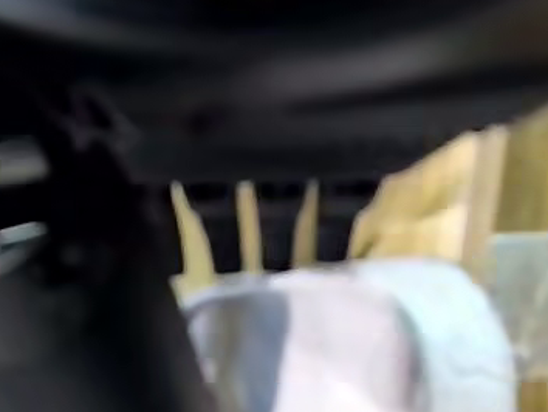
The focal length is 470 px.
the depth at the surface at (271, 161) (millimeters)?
about 67 millimeters

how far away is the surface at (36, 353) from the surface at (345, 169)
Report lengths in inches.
about 2.0 inches

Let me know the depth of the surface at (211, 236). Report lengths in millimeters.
about 132 millimeters

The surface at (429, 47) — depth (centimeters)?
about 4.8 centimeters

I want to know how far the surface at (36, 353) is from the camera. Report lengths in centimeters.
about 5.8 centimeters

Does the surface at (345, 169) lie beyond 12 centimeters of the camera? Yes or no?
no

